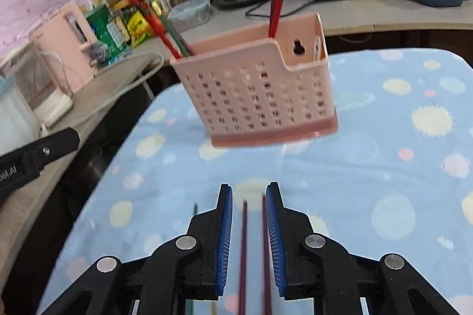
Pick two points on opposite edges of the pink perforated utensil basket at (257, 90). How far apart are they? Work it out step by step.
Actual size ~ 15.8 cm
Edge pixels: (243, 28), (265, 144)
Size in pixels = sqrt((265 - 243)**2 + (144 - 28)**2) = 118 px
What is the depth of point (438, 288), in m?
0.147
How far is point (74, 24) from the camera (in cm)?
59.9
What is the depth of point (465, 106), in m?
0.281
